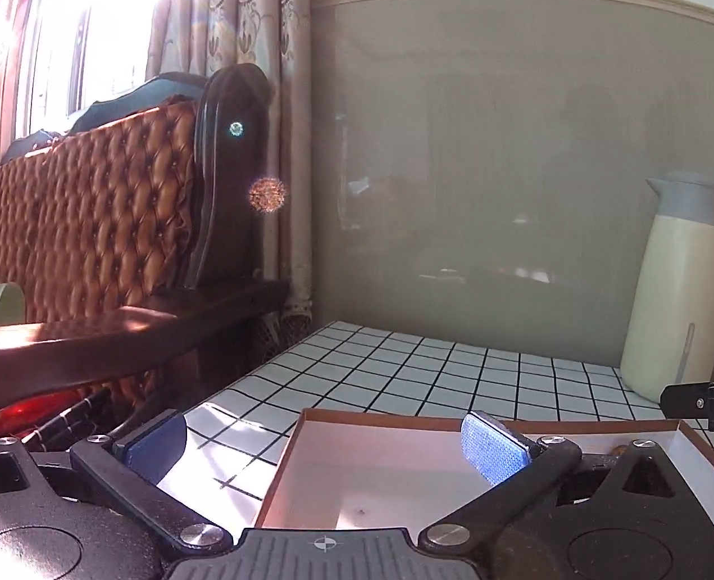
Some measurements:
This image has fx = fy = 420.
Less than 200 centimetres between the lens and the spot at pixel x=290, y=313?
yes

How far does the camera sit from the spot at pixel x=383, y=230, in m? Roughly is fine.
0.64 metres

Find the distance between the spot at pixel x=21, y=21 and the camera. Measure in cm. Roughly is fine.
112 centimetres

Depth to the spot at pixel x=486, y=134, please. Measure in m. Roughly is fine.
0.55 metres

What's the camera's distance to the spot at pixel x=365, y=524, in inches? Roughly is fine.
9 inches

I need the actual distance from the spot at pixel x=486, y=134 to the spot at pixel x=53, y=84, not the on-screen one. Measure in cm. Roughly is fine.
162 centimetres

